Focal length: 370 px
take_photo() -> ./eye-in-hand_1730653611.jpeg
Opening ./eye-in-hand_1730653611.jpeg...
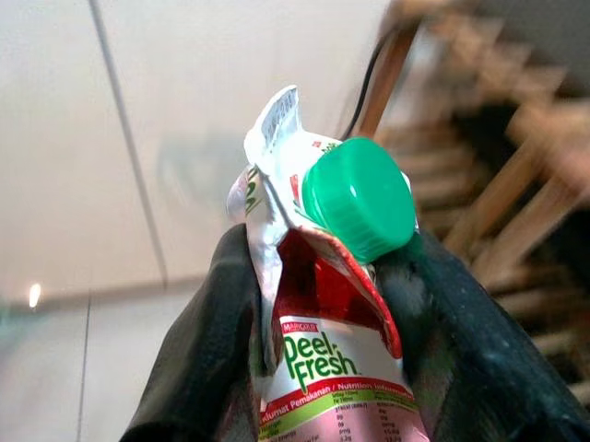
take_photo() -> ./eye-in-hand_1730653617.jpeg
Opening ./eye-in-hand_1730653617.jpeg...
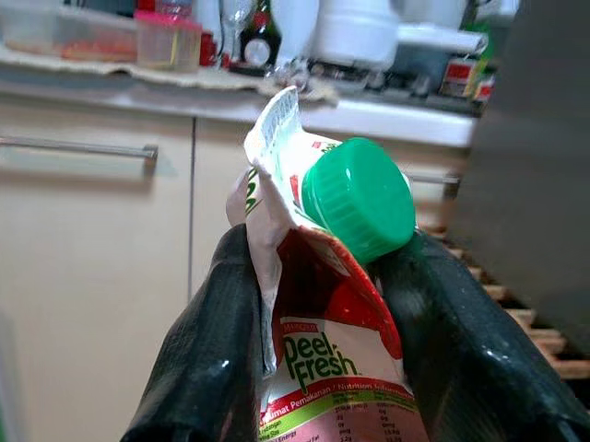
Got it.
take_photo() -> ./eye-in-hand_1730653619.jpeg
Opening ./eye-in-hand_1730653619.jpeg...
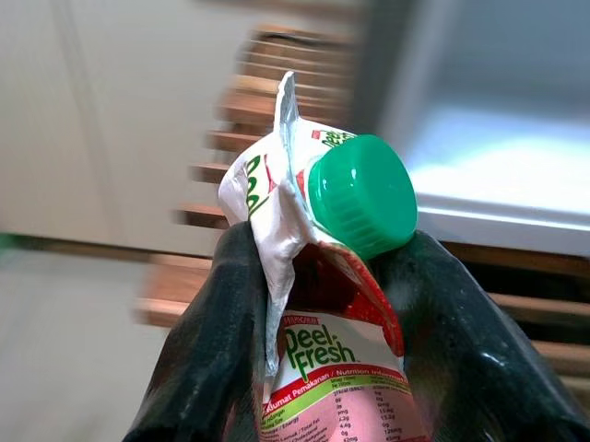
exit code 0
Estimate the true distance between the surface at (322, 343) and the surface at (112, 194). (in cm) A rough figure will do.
83
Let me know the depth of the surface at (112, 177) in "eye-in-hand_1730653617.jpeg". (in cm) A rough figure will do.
49
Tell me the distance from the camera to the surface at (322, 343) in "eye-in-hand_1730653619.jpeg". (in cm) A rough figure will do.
9
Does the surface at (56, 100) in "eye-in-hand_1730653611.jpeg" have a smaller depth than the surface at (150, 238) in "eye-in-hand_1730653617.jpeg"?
Yes.
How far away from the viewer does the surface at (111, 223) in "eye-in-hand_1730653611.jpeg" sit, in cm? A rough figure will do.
58
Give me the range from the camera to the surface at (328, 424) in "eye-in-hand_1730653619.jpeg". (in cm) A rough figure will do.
9
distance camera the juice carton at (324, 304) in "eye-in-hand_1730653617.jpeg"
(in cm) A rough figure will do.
9
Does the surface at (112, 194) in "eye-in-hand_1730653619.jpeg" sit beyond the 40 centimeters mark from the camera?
Yes.
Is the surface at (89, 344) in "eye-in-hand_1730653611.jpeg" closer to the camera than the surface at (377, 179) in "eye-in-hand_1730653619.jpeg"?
No.
